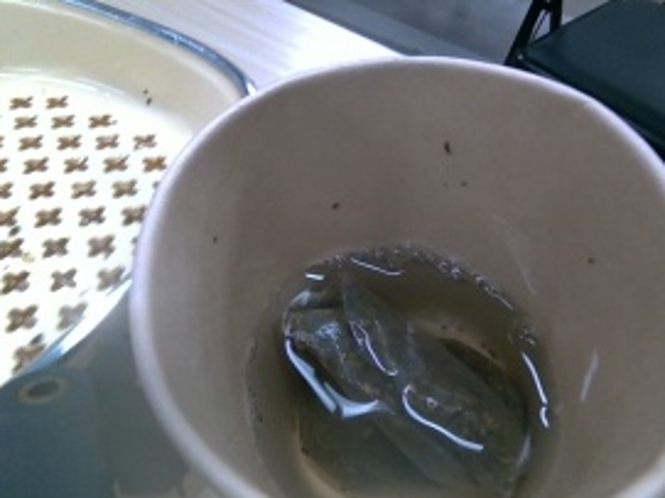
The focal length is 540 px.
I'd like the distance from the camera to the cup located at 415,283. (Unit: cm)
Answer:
Its depth is about 13.4 centimeters.
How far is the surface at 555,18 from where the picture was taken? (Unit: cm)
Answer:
That's 91.3 centimeters.
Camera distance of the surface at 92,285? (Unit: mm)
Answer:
Roughly 132 millimeters.
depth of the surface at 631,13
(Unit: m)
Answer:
I'd say 0.957 meters.
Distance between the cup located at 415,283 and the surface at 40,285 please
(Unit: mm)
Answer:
Roughly 92 millimeters.
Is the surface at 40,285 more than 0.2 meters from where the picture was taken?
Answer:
No.
